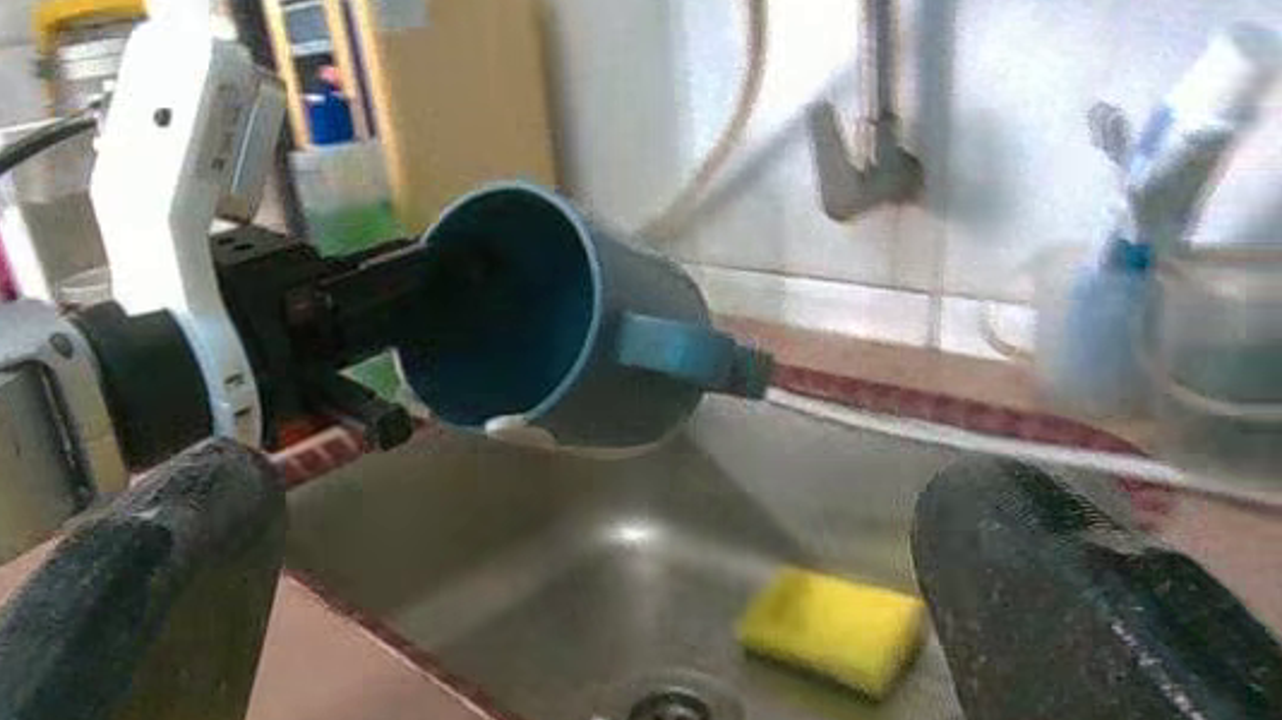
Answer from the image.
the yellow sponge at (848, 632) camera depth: 57.6cm
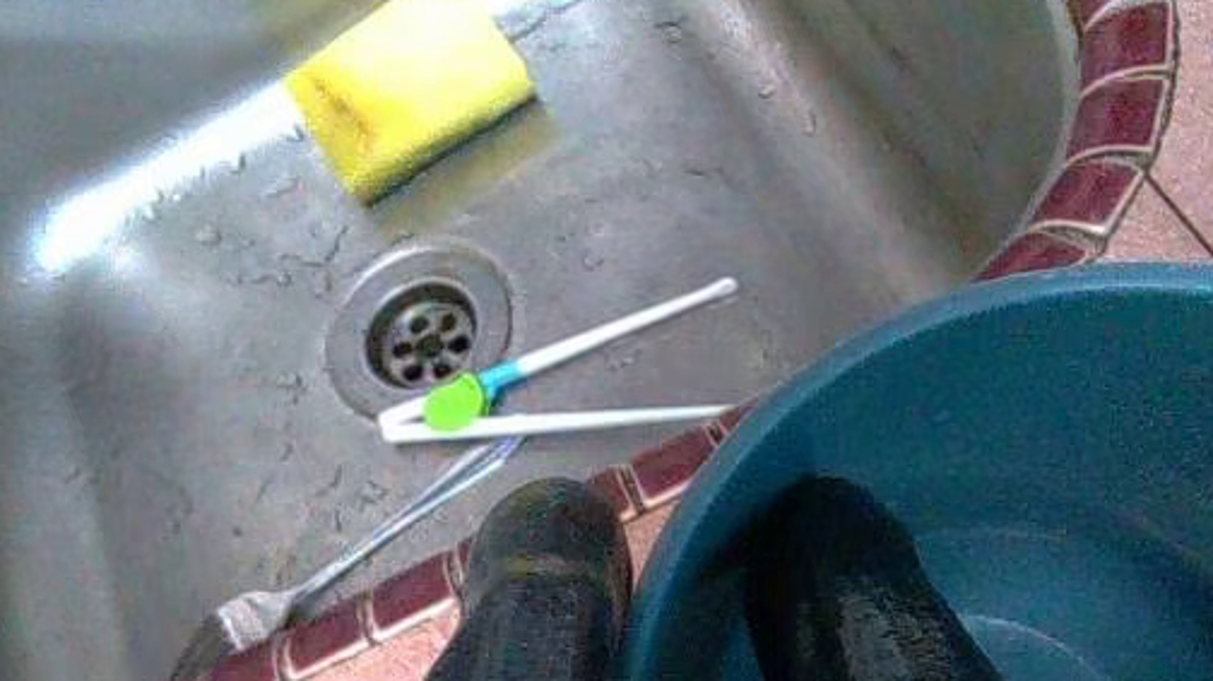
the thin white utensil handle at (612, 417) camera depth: 37.4cm
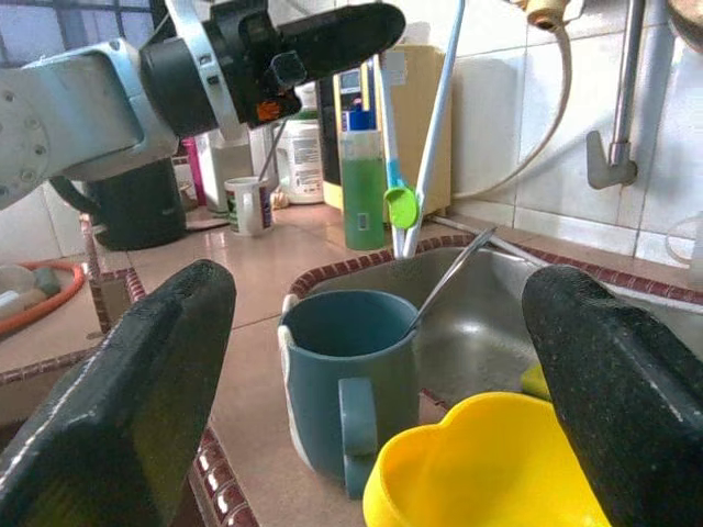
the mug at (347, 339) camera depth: 29.7cm
